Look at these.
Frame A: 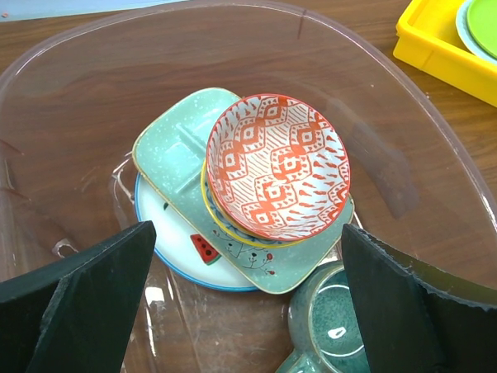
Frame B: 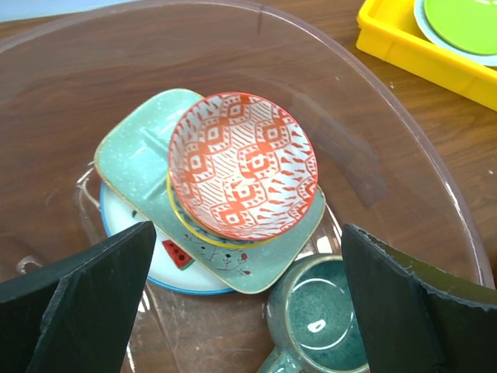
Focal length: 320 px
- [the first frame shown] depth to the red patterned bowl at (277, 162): 11.6 inches
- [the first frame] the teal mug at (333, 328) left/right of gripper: Right
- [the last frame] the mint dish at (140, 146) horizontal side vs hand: Left
